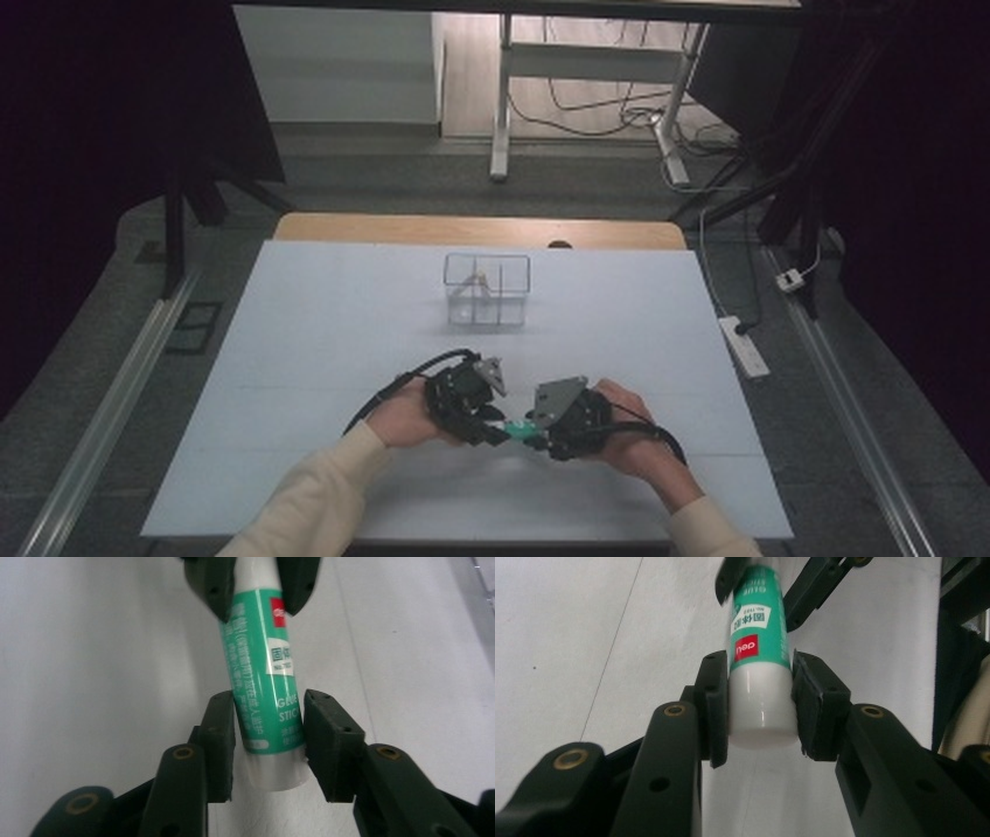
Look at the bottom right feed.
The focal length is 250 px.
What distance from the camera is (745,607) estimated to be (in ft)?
0.291

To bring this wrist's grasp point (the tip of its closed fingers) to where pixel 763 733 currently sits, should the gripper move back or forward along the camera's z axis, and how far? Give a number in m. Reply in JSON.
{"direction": "back", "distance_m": 0.034}

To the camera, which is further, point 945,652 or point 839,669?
point 945,652

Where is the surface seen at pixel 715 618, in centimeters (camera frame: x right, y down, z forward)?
(-1.6, -4.7, 15.1)

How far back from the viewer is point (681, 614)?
0.486 ft

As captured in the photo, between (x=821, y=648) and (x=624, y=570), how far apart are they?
127 millimetres

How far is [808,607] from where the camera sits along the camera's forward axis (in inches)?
4.57

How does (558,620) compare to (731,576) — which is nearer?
(731,576)

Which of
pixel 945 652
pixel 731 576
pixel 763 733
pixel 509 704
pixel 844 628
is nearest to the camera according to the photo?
pixel 763 733

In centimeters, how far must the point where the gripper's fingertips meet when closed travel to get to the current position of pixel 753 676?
3.1

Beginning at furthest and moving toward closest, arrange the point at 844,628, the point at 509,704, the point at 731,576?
the point at 844,628 > the point at 509,704 > the point at 731,576

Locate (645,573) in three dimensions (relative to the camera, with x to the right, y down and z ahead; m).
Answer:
(-0.057, -0.073, 0.149)

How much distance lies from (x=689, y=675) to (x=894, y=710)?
128 millimetres

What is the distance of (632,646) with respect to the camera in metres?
0.141

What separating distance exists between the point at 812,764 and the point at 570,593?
0.546 ft

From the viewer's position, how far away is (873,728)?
6.0 cm

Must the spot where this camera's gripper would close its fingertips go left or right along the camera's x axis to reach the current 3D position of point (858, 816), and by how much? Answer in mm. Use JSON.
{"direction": "right", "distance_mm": 23}

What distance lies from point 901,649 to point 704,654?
130 millimetres

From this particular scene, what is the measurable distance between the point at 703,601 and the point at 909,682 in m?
0.141

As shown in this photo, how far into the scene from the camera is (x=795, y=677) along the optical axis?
0.079 metres

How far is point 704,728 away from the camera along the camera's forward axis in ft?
0.233

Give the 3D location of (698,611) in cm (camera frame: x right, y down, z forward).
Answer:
(-2.6, -5.1, 15.0)

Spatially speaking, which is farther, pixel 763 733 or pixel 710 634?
pixel 710 634

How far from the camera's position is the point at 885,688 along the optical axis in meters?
0.160

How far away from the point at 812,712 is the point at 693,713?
3.1 cm

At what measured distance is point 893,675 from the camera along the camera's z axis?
0.163m

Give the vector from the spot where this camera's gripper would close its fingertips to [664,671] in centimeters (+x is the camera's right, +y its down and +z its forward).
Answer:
(-4.8, -0.9, 3.3)
